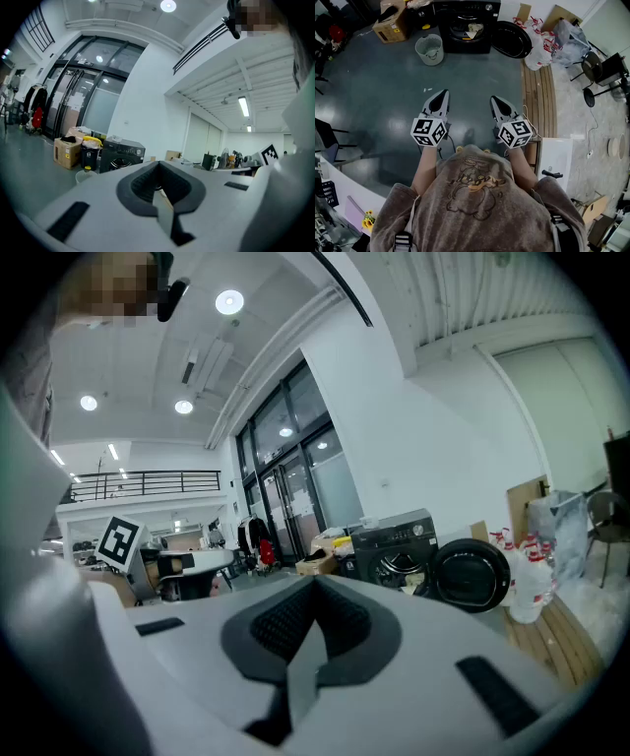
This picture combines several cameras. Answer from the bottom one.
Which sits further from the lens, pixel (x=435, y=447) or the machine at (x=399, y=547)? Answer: Looks like pixel (x=435, y=447).
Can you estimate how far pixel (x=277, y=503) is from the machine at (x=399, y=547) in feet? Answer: Looks like 10.6 feet.
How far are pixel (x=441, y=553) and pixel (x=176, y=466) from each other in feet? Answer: Approximately 20.7 feet.
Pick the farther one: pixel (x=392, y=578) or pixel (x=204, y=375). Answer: That would be pixel (x=204, y=375).
